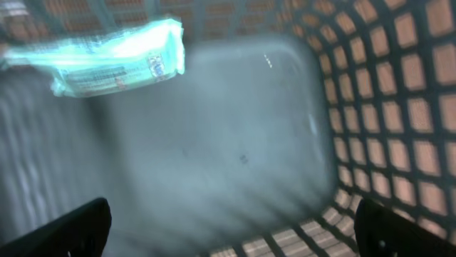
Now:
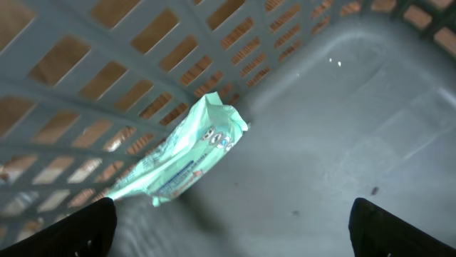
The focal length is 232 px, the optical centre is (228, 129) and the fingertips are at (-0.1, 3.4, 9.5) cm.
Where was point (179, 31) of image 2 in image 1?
out of view
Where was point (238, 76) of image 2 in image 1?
[201, 22]
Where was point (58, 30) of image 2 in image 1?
out of view
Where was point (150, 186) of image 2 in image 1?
[73, 73]
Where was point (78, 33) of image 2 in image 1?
out of view
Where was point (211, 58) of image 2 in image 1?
out of view
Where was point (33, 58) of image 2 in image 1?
out of view
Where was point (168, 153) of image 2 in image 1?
[108, 52]
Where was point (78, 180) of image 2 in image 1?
out of view
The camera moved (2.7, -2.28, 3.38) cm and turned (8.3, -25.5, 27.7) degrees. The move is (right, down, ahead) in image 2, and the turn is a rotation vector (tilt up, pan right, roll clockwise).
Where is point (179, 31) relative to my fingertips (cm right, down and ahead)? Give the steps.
In image 1: out of view, so can't triangulate
Depth ~ 11.9 cm
Right of the camera = (x - centre x) * depth / focal length = (179 - 228) * 11.9 / 232 = -2.5 cm
Down from the camera = (y - centre y) * depth / focal length = (31 - 129) * 11.9 / 232 = -5.0 cm
From the fingertips = (right, down, depth) - fingertips = (-2.5, -5.0, 11.9) - (-0.1, 3.4, 9.5) = (-2.4, -8.4, 2.4) cm
Between the fingers? no
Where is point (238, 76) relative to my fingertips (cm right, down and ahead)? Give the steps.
In image 1: (201, 22)
Lens distortion: small
Without the rotation = (201, 22) rotated by (-8.3, 25.5, -27.7) degrees = (264, 59)
Shift in x = 264 - 238 = 26 px
Pixels from centre = 264 - 228 = 36 px
Depth = (focal length * move right - pixels from centre * move ahead) / shift = (232 * 2.7 - 36 * 3.38) / 26 = (626.4 - 121.68) / 26 = 504.72 / 26 = 19.4 cm
Right of the camera = (x - centre x) * depth / focal length = (238 - 228) * 19.4 / 232 = 0.8 cm
Down from the camera = (y - centre y) * depth / focal length = (76 - 129) * 19.4 / 232 = -4.4 cm
From the fingertips = (right, down, depth) - fingertips = (0.8, -4.4, 19.4) - (-0.1, 3.4, 9.5) = (0.9, -7.8, 9.9) cm
Between the fingers? no
